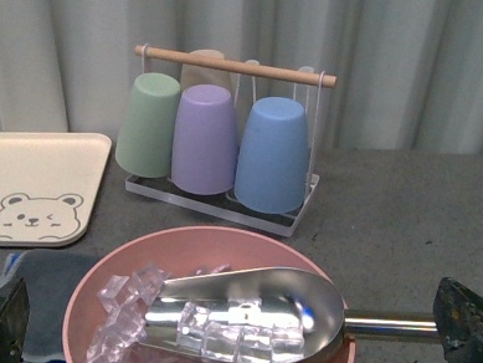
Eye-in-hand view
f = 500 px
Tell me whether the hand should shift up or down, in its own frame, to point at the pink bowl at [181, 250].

Go down.

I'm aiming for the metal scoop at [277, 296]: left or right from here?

For the metal scoop at [277, 296], it's right.

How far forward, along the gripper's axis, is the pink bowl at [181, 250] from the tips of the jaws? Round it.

About 27 cm.

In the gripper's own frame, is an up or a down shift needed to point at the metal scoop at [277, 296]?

It's down in the gripper's frame.

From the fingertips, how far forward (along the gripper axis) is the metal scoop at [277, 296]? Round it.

Roughly 19 cm.

